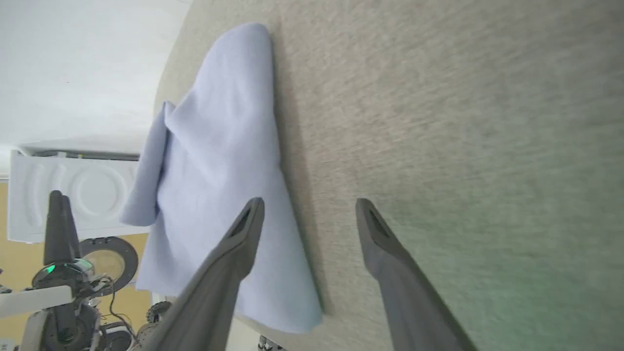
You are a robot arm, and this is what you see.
At what distance from the camera does the surface at column 335, row 50 appear? -> Around 12.2 cm
From the camera's point of view, is the surface at column 316, row 99 more than 21 cm away? True or false? -> False
Next: the surface at column 415, row 118 or the surface at column 335, row 22, which is closer to the camera? -> The surface at column 415, row 118
Let me know the depth of the surface at column 348, row 48. -> Around 11.6 cm
Checking: how far is the surface at column 348, row 206 from my camera right now? -> Around 12.2 cm
What distance is the surface at column 513, row 285 from the camera at? -> Around 7.7 cm
Could you tell me how far apart the surface at column 348, row 206 and the surface at column 348, row 48 really are? -> Around 7.8 cm
How far off is the surface at column 316, row 99 from the surface at column 415, row 118? -> Around 5.9 cm
